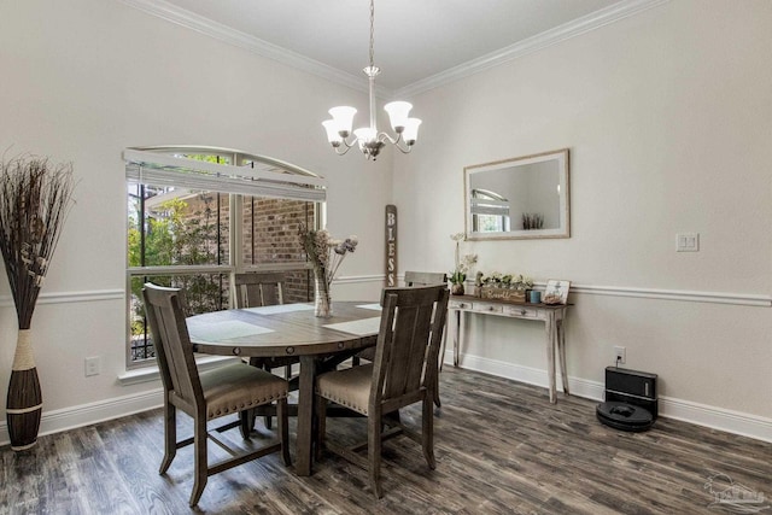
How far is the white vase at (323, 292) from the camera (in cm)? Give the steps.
Edges: (318, 273), (318, 317)
True size ~ 28.6 cm
Size in the image = 317 - 273 = 44 px
Focal length ~ 420 px
Distance = focal length * true size / size in the image = 420 * 28.6 / 44 = 273.0 cm
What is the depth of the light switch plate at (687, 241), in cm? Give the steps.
Edges: (675, 242), (699, 242)
True size ~ 16.1 cm
Size in the image = 699 - 675 = 24 px
Distance = focal length * true size / size in the image = 420 * 16.1 / 24 = 281.8 cm
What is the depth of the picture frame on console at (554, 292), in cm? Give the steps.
Edges: (542, 294), (568, 294)
True size ~ 21.3 cm
Size in the image = 568 - 542 = 26 px
Distance = focal length * true size / size in the image = 420 * 21.3 / 26 = 344.1 cm
